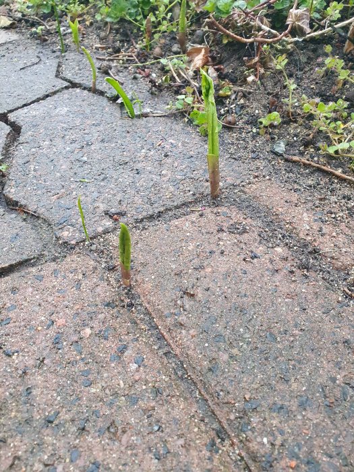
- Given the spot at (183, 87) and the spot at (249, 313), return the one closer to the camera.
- The spot at (249, 313)
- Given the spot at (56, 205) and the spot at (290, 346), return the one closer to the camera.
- The spot at (290, 346)
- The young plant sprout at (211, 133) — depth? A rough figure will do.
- 593 mm
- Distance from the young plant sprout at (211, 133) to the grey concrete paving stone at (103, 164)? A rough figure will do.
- 137 mm
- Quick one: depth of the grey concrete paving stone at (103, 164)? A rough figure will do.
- 678 mm
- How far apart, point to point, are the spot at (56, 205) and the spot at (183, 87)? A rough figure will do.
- 237 mm
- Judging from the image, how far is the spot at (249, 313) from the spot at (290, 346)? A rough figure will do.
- 43 mm
